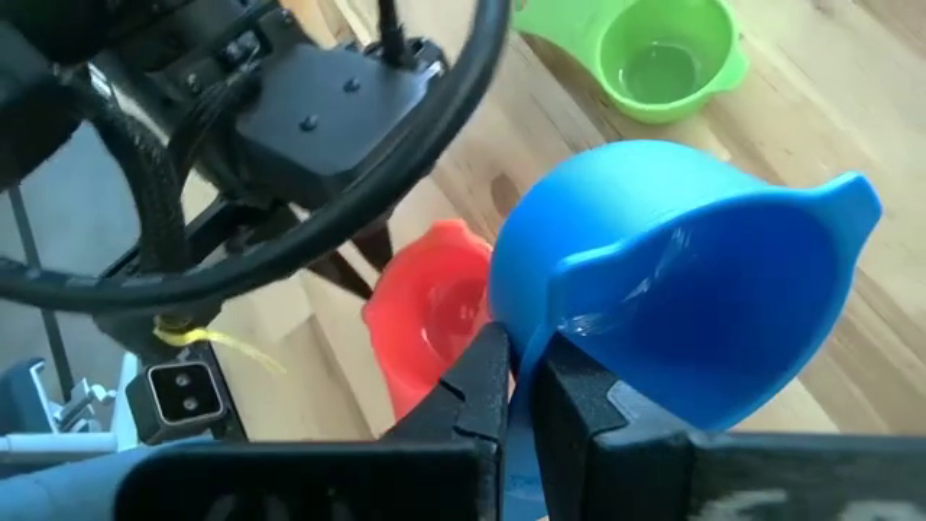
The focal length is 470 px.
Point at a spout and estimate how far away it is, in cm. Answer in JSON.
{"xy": [847, 204], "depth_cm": 8.8}
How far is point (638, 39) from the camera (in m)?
0.257
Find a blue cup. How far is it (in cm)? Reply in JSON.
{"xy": [673, 261], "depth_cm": 13.8}
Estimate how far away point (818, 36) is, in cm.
23.8
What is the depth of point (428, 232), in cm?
24.2
